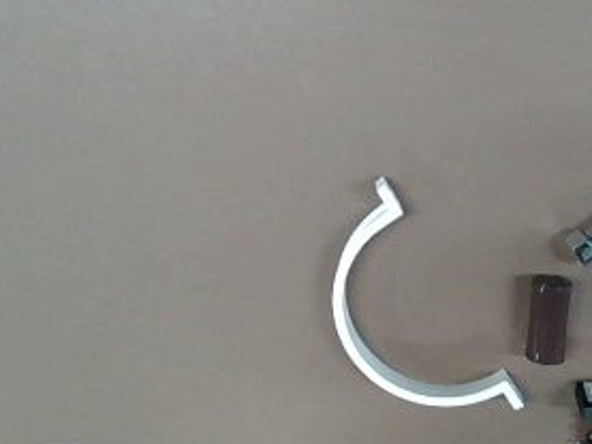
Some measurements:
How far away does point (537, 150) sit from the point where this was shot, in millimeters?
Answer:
583 millimeters.
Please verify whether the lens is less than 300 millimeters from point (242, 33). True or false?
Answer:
False.
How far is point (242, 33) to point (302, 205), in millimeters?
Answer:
133 millimeters.
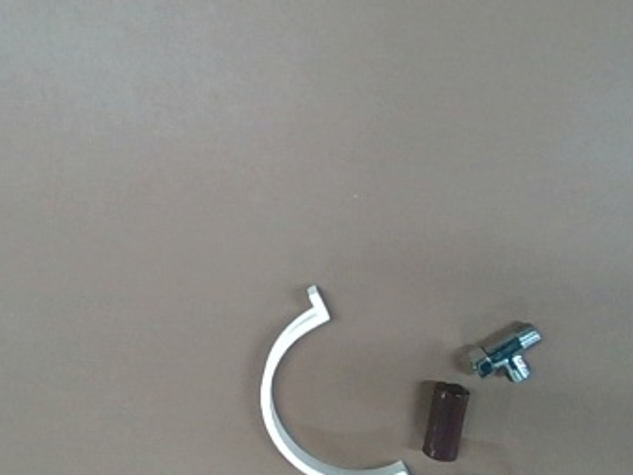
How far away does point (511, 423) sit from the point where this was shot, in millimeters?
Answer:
631 millimeters.
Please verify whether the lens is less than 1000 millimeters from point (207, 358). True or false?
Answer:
True.
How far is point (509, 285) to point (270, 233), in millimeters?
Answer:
204 millimeters.
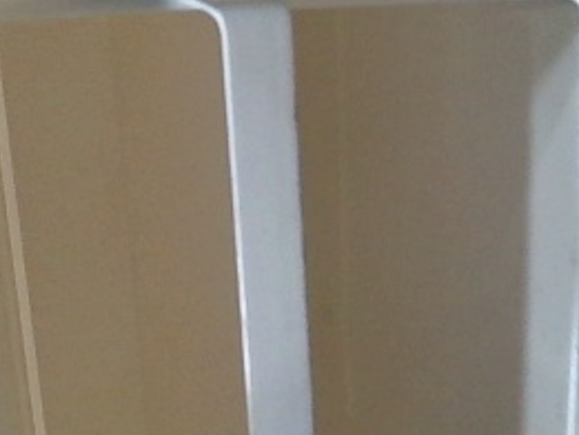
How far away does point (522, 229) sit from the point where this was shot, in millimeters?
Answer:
188 millimeters.
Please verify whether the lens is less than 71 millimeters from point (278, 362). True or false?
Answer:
False.
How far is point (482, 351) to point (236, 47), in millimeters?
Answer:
106 millimeters.
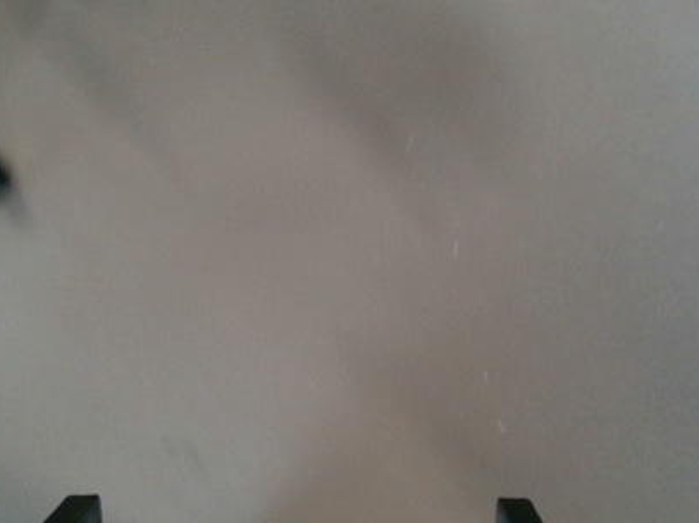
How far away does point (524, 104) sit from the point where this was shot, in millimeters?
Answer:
216 millimeters.
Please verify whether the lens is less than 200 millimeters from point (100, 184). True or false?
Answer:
False.
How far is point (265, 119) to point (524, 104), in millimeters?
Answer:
92 millimeters.
